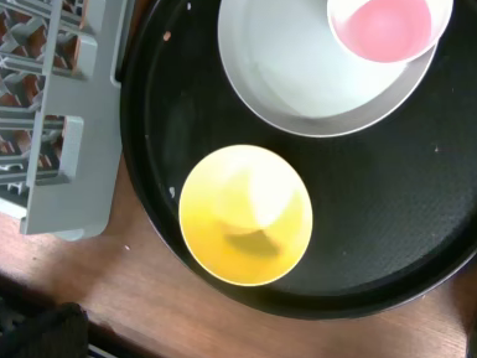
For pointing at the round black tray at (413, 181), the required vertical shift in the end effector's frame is down.
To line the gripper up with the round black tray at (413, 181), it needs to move 0.116 m to the right.
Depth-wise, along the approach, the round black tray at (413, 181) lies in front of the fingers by 0.244 m.
